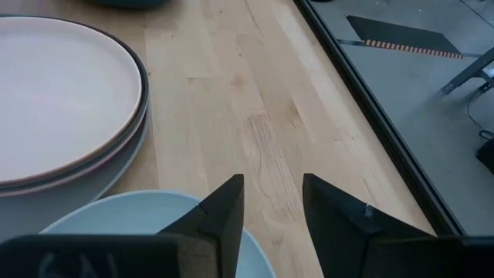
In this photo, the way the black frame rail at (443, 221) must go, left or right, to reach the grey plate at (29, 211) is left.
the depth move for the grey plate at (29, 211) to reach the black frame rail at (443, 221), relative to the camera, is farther
